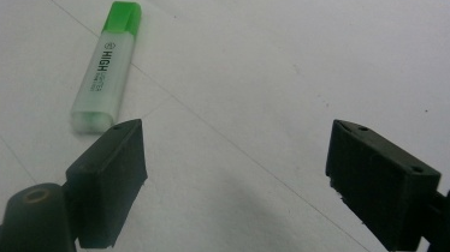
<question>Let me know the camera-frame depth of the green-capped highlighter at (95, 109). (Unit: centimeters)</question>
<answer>15.1 centimeters</answer>
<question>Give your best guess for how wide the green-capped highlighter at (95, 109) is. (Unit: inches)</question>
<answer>0.9 inches</answer>
